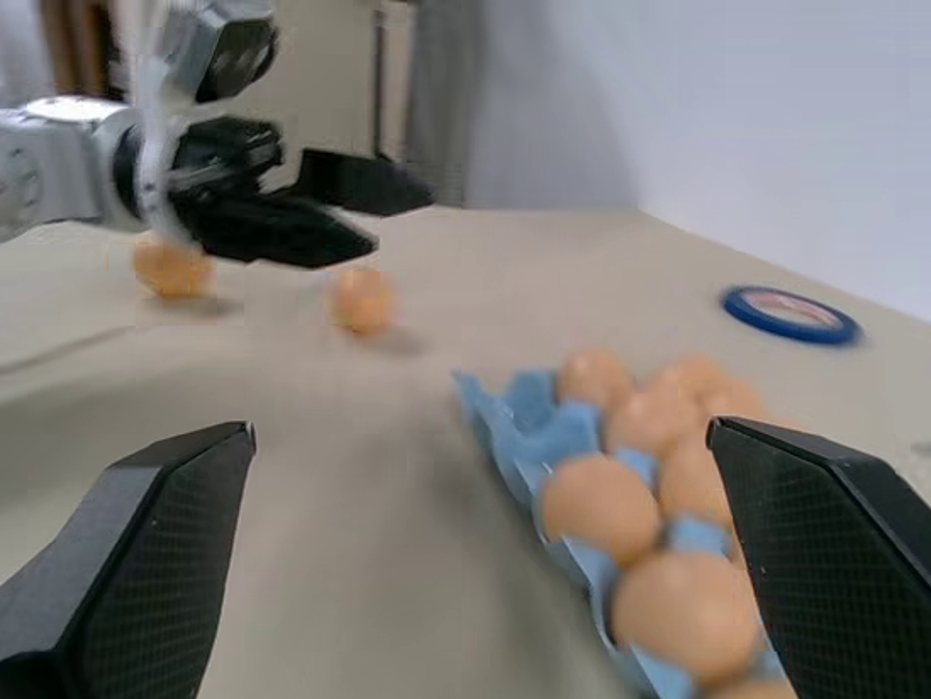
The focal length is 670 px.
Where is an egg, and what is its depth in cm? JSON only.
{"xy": [685, 603], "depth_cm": 21.4}
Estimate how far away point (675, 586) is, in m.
0.22
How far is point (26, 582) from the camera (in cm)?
6.1
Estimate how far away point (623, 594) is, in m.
0.23
